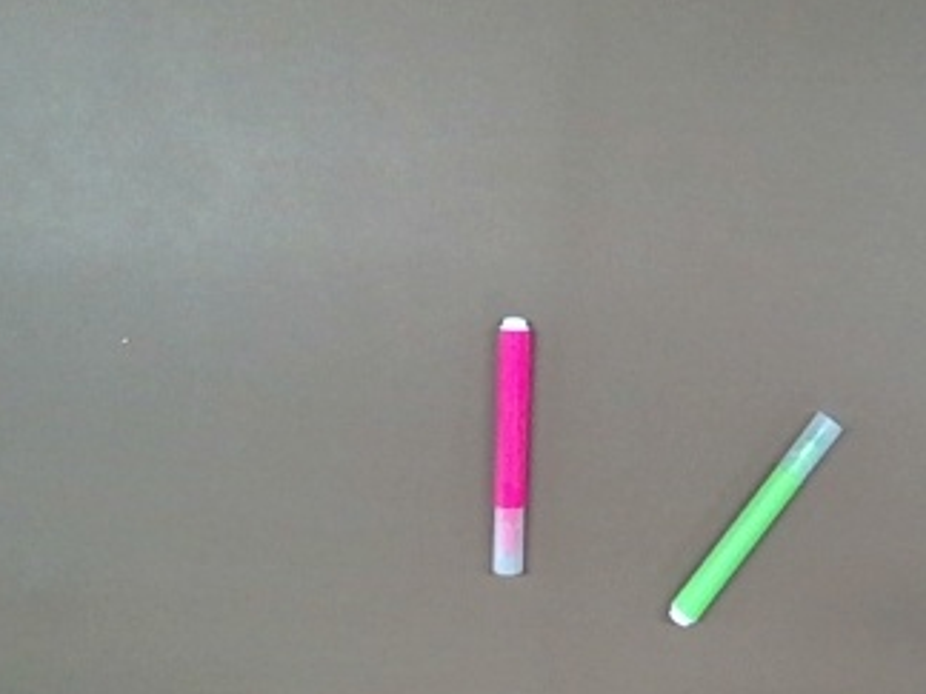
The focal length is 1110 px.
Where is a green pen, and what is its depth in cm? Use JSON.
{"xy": [818, 438], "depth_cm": 57.2}
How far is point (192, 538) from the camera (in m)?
0.59
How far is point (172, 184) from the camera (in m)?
0.57
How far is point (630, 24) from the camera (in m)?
0.55
